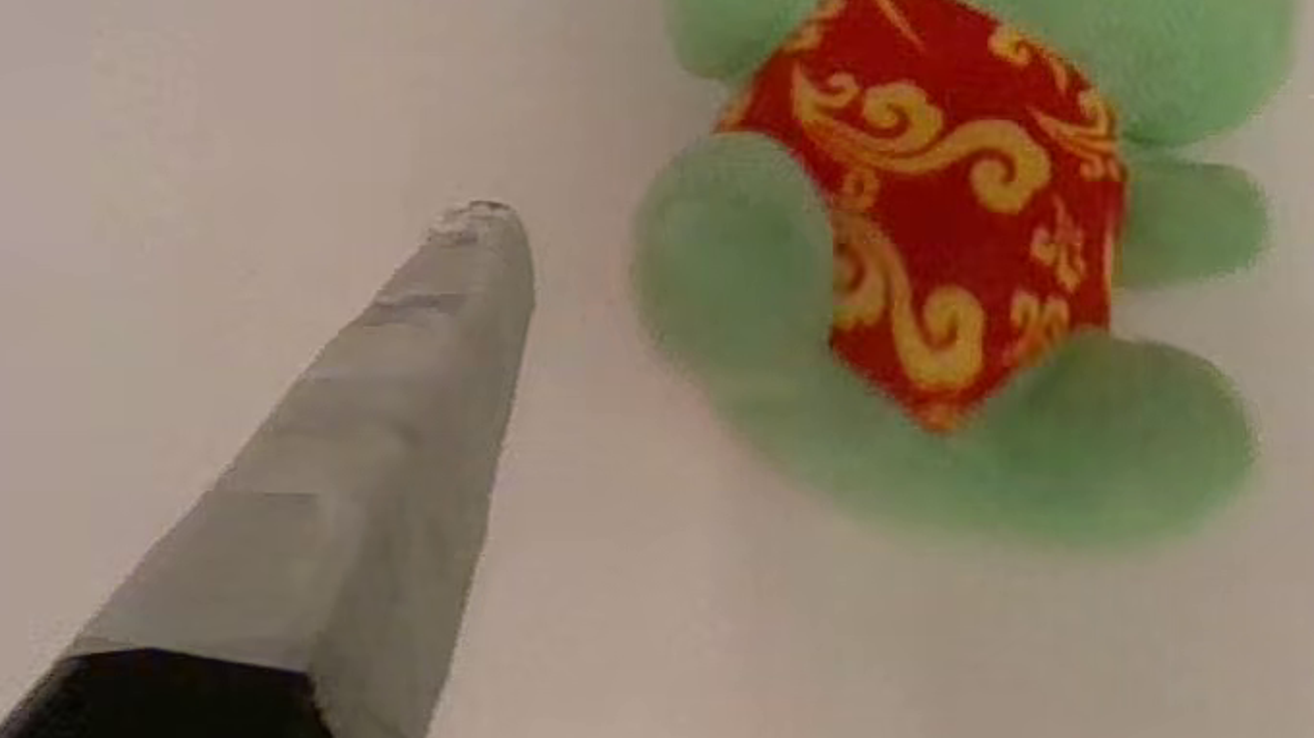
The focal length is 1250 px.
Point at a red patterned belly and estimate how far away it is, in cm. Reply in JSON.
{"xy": [949, 130], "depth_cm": 19.9}
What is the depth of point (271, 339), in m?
0.261
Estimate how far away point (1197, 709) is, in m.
0.242
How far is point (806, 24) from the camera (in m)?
0.204
